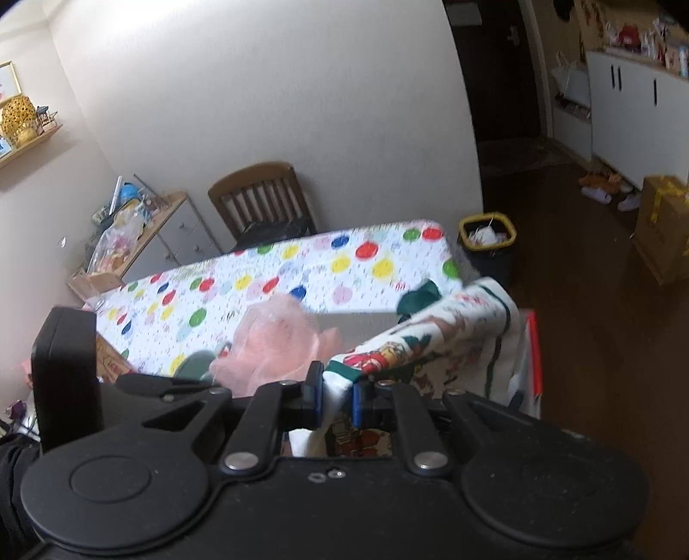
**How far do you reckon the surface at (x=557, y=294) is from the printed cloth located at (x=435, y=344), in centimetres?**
I'd say 136.8 cm.

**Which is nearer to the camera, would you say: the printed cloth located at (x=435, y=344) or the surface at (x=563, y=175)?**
Looks like the printed cloth located at (x=435, y=344).

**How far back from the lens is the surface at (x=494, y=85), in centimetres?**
Its depth is about 198.1 cm.

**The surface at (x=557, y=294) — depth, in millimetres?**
Somewhere near 1163 mm.

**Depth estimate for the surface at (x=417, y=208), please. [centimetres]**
Approximately 128.5 cm.

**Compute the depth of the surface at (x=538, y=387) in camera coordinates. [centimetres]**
About 20.2 cm from the camera.

